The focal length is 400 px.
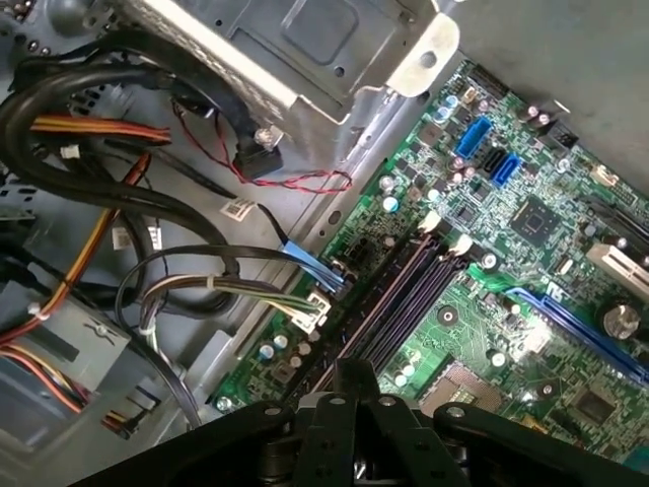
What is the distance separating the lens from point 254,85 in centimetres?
9.0

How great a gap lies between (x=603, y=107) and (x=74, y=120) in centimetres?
23.3

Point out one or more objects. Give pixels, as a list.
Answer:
- cables (203,283)

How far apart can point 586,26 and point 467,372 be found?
0.582 feet

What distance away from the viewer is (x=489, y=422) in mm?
101

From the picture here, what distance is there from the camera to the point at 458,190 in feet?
0.728

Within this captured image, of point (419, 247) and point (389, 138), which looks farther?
point (389, 138)

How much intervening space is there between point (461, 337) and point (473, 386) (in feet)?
0.098

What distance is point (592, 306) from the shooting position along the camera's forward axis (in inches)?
9.05

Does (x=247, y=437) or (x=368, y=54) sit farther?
(x=368, y=54)

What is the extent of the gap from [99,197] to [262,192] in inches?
3.58

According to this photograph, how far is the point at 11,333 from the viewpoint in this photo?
0.179 meters

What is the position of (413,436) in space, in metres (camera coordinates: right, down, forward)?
(0.020, 0.043, 0.092)

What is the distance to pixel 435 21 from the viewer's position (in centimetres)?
7.7

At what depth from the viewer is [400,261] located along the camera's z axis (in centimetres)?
21.1

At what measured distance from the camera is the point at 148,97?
0.228m

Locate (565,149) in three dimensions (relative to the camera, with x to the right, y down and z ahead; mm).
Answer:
(126, -52, 209)

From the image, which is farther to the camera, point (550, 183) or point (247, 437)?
point (550, 183)
